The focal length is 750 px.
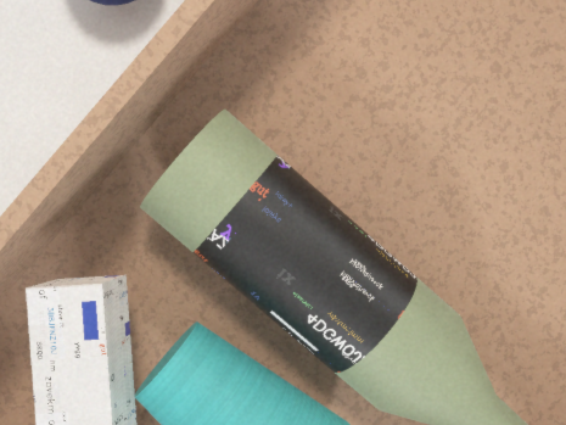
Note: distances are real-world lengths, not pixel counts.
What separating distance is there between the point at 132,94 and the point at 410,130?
0.647 ft

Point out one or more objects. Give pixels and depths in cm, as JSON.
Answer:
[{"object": "bottle", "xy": [340, 294], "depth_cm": 41.3}]

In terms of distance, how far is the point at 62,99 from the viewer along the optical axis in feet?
1.57

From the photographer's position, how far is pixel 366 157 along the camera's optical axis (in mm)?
484

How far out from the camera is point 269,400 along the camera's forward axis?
42.8cm

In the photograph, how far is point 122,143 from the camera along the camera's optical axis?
43.5 cm

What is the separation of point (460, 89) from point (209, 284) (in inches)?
8.04

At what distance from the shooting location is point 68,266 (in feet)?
1.58

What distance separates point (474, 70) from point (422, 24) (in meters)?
0.04

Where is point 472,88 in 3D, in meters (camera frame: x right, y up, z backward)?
(0.122, 0.080, -0.484)

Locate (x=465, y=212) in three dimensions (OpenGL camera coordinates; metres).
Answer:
(0.119, 0.000, -0.489)

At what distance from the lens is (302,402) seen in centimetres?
44.0

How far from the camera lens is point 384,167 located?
19.10 inches

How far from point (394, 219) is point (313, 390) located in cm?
12.4

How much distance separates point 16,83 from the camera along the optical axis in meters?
0.48
